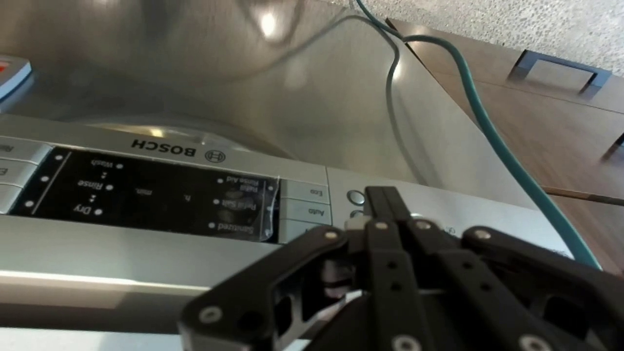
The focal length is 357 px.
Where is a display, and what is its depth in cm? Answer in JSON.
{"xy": [161, 187], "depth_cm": 18.7}
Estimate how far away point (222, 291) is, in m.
0.093
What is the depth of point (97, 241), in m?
0.158
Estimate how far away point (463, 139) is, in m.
0.373
